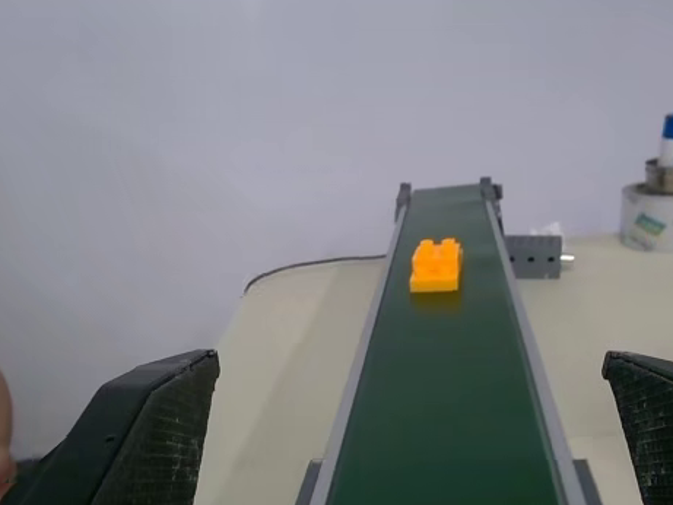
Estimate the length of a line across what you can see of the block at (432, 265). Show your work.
Actual span ≈ 3.0 cm
Edges: (412, 265), (460, 265)
Apparent span = 460 - 412 = 48 px
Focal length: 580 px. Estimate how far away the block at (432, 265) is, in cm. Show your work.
Depth = focal length * actual span / apparent span = 580 * 3.0 / 48 = 36.2 cm
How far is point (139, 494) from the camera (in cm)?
6.9
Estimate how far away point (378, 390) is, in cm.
25.6
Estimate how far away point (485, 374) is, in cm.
26.0
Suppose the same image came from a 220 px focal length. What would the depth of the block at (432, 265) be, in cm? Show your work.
Depth = focal length * actual span / apparent span = 220 * 3.0 / 48 = 13.8 cm
